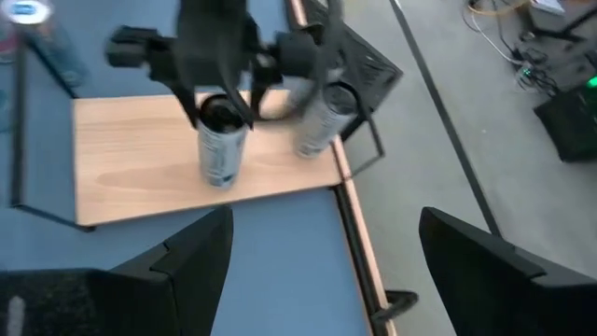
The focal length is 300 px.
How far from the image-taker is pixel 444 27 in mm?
2256

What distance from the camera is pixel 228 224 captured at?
9.4 cm

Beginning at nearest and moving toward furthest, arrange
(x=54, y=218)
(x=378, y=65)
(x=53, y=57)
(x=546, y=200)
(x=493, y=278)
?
(x=493, y=278)
(x=54, y=218)
(x=53, y=57)
(x=378, y=65)
(x=546, y=200)

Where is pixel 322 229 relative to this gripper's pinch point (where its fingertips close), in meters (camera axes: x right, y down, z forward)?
(0.026, 0.084, 0.412)

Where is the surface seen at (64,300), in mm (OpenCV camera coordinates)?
(-29, 16, 37)

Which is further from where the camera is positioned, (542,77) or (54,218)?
(542,77)

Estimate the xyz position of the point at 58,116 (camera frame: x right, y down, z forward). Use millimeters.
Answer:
(-339, -74, 416)

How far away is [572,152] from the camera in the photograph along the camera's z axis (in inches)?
80.20

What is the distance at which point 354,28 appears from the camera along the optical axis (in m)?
1.956

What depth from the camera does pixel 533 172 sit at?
199.2cm

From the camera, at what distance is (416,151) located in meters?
1.752

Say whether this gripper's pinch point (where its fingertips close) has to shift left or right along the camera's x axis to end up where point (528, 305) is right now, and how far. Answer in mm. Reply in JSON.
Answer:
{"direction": "right", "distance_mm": 37}

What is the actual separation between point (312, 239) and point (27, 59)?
43.9cm

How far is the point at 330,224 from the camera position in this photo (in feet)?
1.733

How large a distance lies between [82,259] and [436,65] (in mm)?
2243

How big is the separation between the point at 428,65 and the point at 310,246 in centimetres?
196.1

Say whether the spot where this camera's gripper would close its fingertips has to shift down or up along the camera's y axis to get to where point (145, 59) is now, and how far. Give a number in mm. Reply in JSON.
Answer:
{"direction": "up", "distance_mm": 111}

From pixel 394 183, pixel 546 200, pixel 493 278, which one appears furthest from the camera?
pixel 546 200

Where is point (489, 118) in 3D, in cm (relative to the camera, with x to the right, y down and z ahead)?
(128.8, -35.3, 205.2)

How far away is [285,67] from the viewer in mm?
282

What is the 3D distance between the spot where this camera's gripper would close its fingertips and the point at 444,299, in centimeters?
4.3

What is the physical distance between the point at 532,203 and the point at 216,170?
217.9 cm

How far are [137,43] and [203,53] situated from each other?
0.072 meters

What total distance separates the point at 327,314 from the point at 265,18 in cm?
60.9

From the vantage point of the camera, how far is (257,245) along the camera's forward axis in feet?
1.574

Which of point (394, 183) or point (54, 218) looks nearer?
point (54, 218)

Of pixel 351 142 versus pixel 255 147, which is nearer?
pixel 255 147
